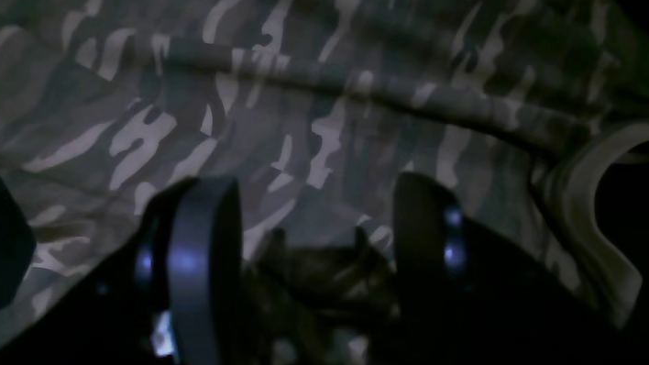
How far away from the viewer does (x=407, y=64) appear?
1.118ft

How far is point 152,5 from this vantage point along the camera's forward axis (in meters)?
0.318

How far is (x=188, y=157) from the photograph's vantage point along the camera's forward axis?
284mm

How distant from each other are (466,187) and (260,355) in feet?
0.534

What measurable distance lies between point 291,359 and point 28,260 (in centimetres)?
14.2

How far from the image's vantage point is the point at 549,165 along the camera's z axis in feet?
1.090

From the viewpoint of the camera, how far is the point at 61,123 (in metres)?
0.277

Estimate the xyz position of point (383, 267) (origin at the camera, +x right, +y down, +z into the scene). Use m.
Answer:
(0.033, 0.048, 0.280)

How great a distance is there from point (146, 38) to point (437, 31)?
0.187 meters

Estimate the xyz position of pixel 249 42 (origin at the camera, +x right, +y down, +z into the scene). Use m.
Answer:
(-0.047, -0.088, 0.324)

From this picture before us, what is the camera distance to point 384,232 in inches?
11.57

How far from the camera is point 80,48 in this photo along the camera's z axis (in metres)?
0.297

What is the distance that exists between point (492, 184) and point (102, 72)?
0.246 meters

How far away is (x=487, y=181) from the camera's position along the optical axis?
32.3 cm

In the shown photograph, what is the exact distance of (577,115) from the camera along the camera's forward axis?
1.111 ft

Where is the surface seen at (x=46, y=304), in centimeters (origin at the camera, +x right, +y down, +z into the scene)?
(-13.5, 6.0, 23.7)

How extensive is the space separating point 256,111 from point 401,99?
0.093m

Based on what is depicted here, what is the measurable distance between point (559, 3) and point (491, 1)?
5.6 centimetres
